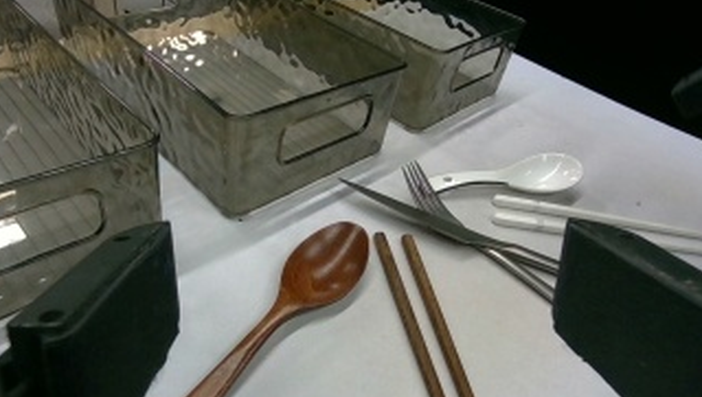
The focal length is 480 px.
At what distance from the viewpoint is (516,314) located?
0.939 ft

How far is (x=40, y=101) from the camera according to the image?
1.169ft

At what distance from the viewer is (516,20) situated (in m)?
0.462

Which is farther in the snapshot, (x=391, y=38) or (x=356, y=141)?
(x=391, y=38)

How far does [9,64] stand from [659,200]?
56.0 centimetres

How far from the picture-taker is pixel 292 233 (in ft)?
0.998

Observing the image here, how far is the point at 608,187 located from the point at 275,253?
297mm

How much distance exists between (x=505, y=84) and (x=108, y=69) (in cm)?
40.2

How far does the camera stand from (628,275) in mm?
78

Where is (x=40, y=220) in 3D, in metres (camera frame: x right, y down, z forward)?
(-0.182, 0.013, 0.269)

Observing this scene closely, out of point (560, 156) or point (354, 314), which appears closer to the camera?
point (354, 314)

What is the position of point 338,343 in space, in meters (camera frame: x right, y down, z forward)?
(-0.007, 0.076, 0.249)

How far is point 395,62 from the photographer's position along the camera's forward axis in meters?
0.350

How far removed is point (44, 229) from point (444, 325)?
234 millimetres

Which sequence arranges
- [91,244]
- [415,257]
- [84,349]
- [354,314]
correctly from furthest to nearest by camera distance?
[415,257]
[354,314]
[91,244]
[84,349]

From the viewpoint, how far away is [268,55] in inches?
17.94

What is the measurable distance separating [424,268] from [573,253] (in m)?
0.208

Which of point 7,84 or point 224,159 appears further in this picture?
point 7,84

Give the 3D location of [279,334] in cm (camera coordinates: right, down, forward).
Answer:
(-3.8, 7.1, 24.7)

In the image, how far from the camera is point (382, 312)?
0.270 metres

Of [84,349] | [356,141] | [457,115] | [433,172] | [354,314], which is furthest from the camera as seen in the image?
[457,115]

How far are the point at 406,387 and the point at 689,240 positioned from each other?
11.04 inches

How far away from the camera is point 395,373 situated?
24.2cm
